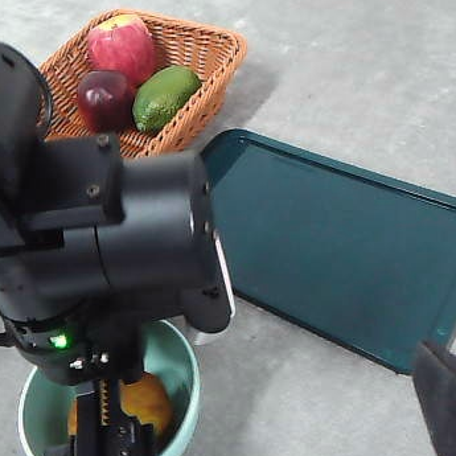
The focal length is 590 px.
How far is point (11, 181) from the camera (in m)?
0.221
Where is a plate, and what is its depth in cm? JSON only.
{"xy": [342, 247], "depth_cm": 48.3}
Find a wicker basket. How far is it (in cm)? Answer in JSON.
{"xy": [197, 50], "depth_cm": 62.0}
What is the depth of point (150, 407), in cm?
38.2
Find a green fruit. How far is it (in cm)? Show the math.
Position in the image: (164, 98)
Edge pixels: (135, 126), (187, 68)
Size in pixels = sqrt((187 - 135)**2 + (126 - 68)**2) = 78 px
Actual size ~ 7.6 cm
Distance = focal length * actual size / size in pixels = 590 * 7.6 / 78 = 57.5 cm
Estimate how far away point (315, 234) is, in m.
0.496
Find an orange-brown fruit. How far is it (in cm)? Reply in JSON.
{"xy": [146, 403], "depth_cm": 38.3}
